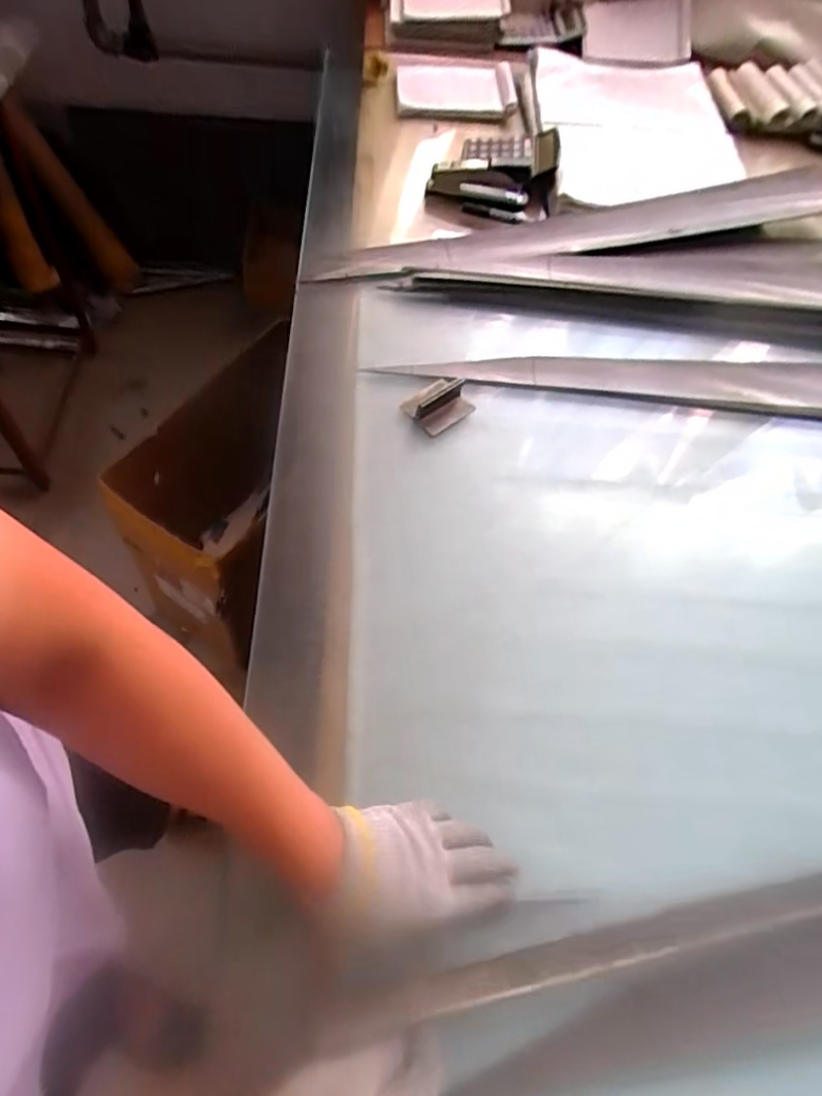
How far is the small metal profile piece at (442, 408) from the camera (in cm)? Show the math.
Opposite edges: (408, 418), (464, 382)
Physical size ≈ 7.8 cm
Size in pixels = √((464 - 408)² + (418 - 382)²) = 67 px
Focal length ≈ 620 px
Depth = focal length · physical size / size in pixels = 620 · 7.8 / 67 = 72.2 cm
